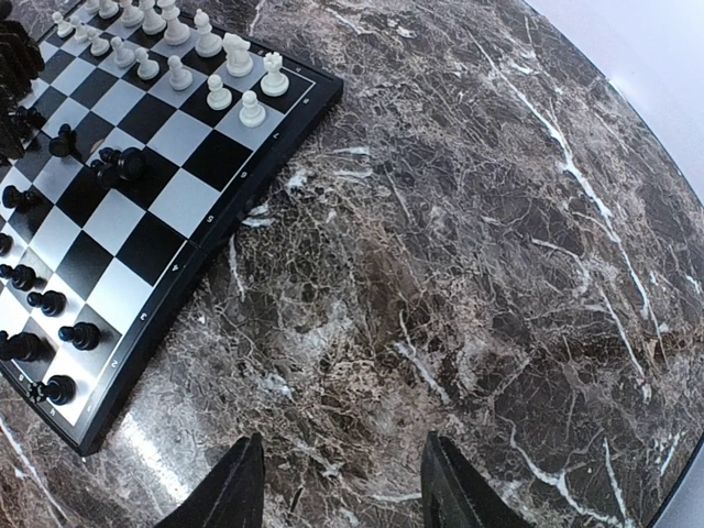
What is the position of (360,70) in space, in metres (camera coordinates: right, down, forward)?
(0.014, -0.142, 0.251)

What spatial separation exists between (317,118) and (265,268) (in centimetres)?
10.0

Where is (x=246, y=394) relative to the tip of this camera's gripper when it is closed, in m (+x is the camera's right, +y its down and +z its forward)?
(-0.052, 0.019, 0.100)

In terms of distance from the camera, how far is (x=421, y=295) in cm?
21.6

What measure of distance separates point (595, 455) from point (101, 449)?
0.324 m

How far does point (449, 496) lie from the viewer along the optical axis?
75 millimetres

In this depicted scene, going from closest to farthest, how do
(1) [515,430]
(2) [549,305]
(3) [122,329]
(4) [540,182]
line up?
(3) [122,329] → (1) [515,430] → (2) [549,305] → (4) [540,182]

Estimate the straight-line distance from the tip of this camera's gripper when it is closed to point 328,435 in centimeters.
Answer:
10.8

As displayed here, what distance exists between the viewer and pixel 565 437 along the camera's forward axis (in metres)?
0.203

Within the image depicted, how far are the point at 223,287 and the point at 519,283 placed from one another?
0.182 meters

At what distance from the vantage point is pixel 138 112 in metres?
0.210

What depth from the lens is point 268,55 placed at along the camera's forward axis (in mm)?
196

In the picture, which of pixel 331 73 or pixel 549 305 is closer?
pixel 549 305

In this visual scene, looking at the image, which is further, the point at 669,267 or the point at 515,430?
the point at 669,267

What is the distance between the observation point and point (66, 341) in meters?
0.158

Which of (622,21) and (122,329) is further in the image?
(622,21)

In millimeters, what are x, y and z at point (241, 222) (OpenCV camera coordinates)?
(-59, -25, 216)

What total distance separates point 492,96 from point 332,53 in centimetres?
12.7

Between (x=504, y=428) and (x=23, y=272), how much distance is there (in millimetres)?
308

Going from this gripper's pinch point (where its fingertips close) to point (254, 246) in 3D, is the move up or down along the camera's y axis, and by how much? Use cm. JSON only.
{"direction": "up", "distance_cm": 6.2}

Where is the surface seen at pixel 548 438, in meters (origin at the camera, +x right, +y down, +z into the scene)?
(0.134, 0.112, 0.202)

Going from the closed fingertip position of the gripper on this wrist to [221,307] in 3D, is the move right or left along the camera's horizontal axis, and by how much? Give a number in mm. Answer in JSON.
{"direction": "left", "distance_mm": 68}

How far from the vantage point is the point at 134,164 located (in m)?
0.189

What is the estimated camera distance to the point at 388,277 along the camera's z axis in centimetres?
21.7

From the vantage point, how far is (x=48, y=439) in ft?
0.562

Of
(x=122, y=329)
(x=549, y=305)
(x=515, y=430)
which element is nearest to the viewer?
(x=122, y=329)

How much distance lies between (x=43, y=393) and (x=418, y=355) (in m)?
0.207
